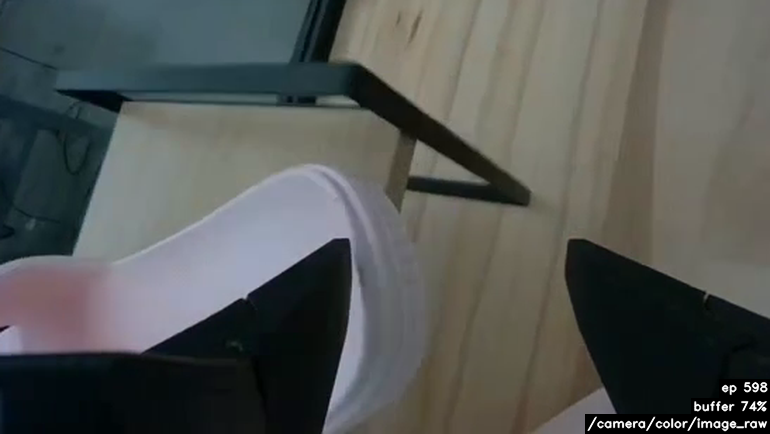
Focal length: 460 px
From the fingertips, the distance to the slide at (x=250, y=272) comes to 3.2 inches.
